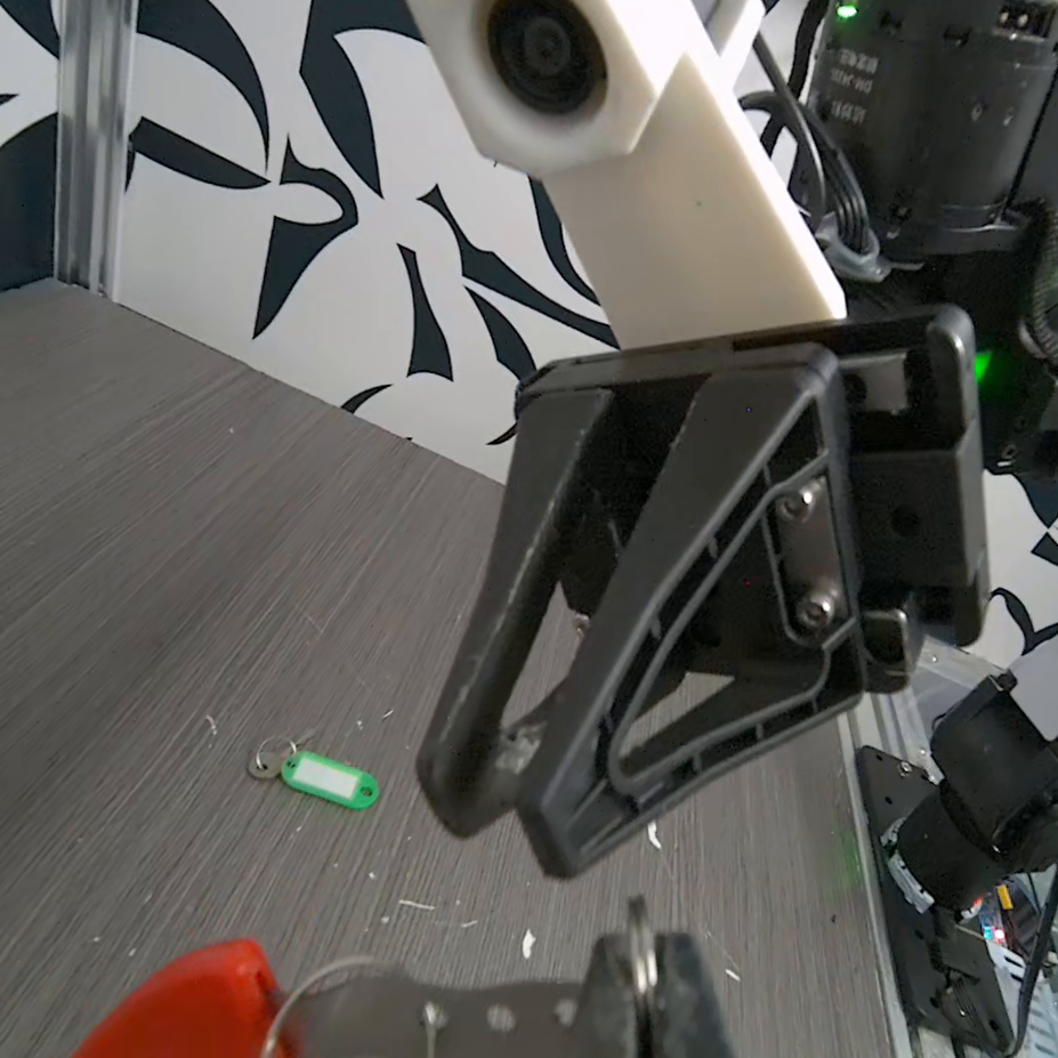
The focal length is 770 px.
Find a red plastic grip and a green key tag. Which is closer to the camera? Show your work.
Red plastic grip: pixel (196, 1001), depth ≈ 10.0 cm
Green key tag: pixel (318, 778), depth ≈ 39.3 cm
Compare the depths: 10.0 < 39.3
Closer: red plastic grip
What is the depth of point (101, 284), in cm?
66.7
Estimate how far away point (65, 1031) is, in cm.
27.7
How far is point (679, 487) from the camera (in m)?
0.126
